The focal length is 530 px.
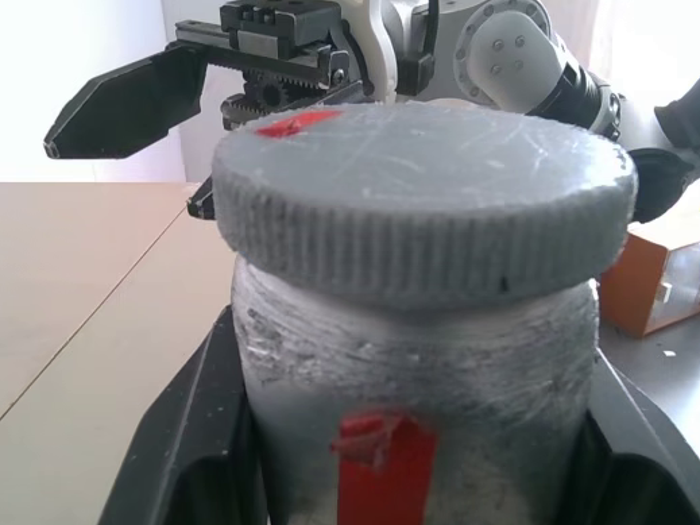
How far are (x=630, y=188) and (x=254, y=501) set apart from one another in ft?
0.191

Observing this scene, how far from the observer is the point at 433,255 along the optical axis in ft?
0.171

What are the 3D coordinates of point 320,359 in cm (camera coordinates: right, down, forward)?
(-0.3, 1.0, 5.7)

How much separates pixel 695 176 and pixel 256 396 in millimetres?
365

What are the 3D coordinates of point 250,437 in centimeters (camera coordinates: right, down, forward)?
(-1.2, 2.2, 6.5)

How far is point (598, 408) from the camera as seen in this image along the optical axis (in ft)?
0.214

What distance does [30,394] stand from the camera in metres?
0.333

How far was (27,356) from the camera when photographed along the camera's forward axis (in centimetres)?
36.7

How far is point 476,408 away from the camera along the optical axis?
0.057 metres

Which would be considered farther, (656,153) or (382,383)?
(656,153)

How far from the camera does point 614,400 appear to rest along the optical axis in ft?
0.218

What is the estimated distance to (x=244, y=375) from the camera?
6.6 centimetres

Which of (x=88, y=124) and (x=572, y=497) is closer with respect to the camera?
(x=572, y=497)

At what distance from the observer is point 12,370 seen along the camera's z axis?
1.159 ft

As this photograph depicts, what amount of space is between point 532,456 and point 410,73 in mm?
210

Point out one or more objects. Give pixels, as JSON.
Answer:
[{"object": "lid", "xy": [425, 200]}, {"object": "orange case", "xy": [683, 266]}]

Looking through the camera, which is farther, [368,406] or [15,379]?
[15,379]

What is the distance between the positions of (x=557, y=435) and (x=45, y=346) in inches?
15.96
